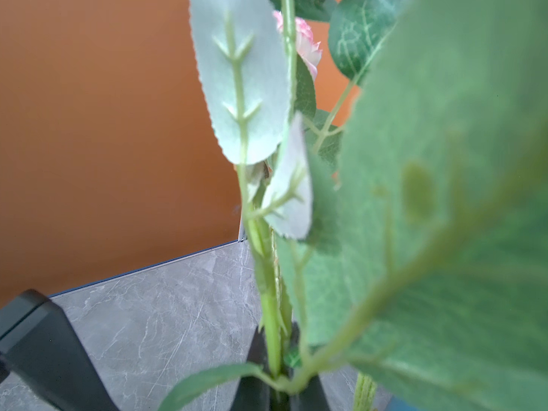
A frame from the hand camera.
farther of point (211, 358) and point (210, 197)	point (210, 197)
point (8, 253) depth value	0.500 m
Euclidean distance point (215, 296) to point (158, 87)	0.460 m
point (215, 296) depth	0.599 m
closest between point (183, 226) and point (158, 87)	point (158, 87)
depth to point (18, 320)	0.102 m
